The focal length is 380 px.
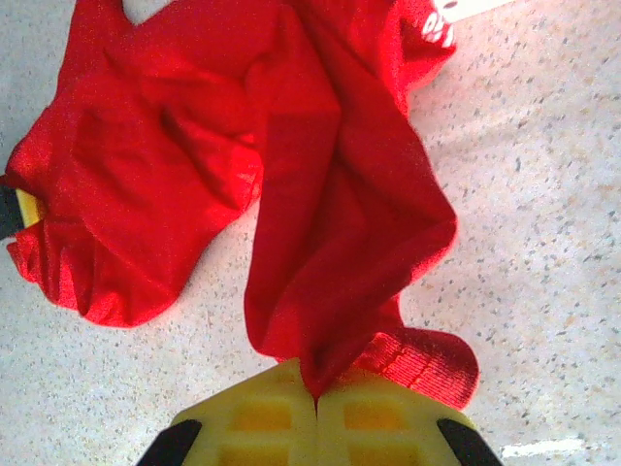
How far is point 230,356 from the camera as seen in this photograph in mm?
290

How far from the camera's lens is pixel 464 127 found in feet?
0.764

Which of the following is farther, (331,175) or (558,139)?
(558,139)

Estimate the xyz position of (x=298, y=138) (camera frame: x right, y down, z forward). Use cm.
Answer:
(-0.6, -4.4, 17.1)

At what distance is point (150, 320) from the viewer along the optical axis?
320 millimetres

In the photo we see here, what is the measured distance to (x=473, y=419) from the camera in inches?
8.84

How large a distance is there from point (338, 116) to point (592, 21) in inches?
6.56

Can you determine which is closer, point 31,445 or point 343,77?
point 343,77

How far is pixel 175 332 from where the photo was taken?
12.22 inches

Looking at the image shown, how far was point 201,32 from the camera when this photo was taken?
23.1cm

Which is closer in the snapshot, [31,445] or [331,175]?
[331,175]

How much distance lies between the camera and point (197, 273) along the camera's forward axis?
304mm

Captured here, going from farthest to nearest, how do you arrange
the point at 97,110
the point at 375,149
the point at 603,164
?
1. the point at 97,110
2. the point at 603,164
3. the point at 375,149

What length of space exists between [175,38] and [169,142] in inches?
2.65

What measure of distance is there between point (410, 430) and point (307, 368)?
0.028 m

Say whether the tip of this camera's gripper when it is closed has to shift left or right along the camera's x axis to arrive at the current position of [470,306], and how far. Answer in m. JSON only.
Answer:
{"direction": "right", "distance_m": 0.094}

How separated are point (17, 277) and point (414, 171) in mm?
428

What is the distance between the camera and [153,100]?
0.270 metres

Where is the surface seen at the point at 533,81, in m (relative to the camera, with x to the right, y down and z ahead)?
(0.129, -0.091, 0.220)

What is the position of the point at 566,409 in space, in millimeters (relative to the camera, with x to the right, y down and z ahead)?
(140, 95, 208)

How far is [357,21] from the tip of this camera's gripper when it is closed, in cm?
15.9

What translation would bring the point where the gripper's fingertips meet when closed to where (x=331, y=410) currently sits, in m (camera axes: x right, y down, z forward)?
(0.002, -0.004, -0.026)

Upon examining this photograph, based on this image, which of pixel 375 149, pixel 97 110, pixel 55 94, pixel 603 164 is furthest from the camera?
pixel 55 94

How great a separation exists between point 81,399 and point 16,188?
20.3cm

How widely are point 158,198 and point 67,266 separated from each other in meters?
0.114

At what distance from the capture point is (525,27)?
22.2 centimetres

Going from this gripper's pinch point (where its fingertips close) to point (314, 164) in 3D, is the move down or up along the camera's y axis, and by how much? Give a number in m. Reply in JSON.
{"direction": "up", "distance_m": 0.066}
